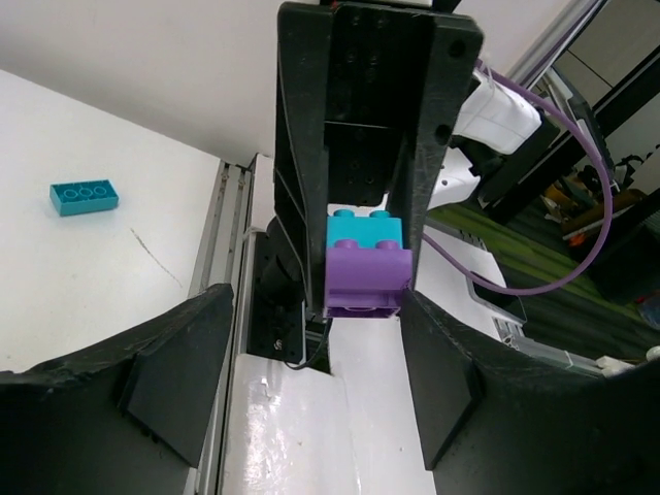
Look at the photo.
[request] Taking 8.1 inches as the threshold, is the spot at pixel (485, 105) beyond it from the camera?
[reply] yes
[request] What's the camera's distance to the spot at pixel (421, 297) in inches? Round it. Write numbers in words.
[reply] five inches
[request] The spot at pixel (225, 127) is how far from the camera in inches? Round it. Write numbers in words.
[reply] twenty-seven inches
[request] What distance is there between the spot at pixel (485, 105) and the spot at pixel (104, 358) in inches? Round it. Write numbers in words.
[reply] fifteen inches
